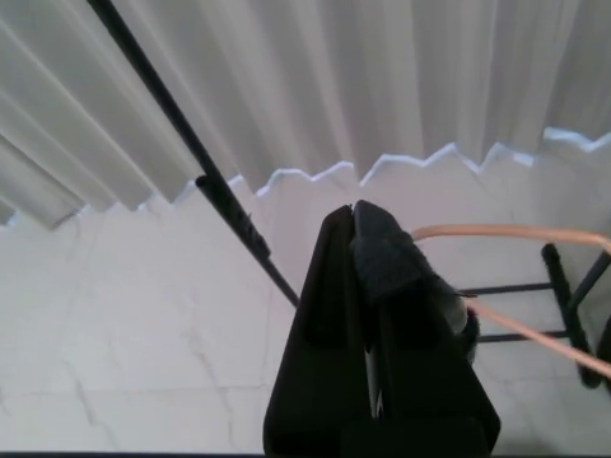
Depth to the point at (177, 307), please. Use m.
roughly 1.47 meters

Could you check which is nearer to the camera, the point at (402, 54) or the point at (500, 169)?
the point at (402, 54)

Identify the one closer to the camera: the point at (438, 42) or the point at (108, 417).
the point at (438, 42)

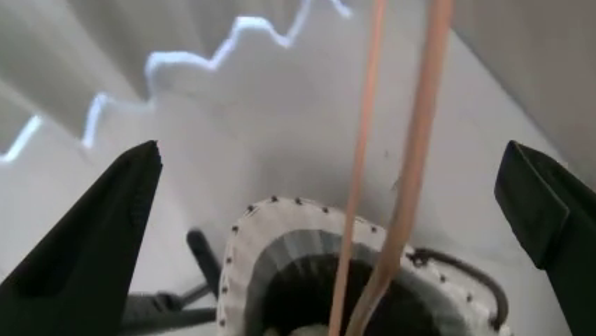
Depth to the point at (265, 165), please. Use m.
roughly 1.12 meters

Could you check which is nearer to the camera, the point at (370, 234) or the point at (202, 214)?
the point at (370, 234)

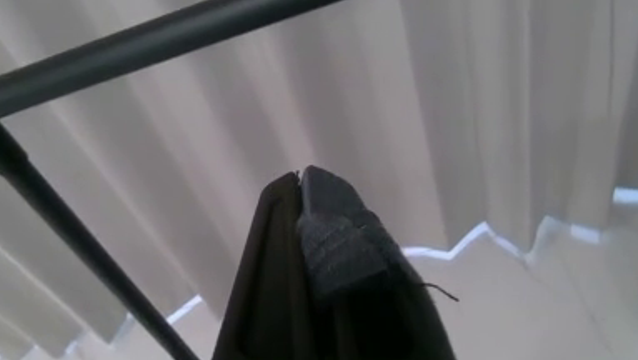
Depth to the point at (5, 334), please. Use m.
roughly 1.51 meters

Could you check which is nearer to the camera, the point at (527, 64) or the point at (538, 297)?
the point at (527, 64)

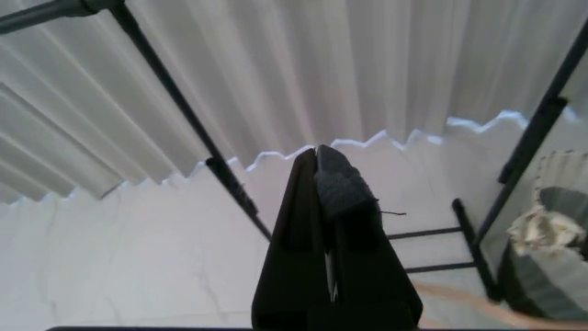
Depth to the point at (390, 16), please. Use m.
roughly 1.04 meters

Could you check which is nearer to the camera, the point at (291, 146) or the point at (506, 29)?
the point at (506, 29)

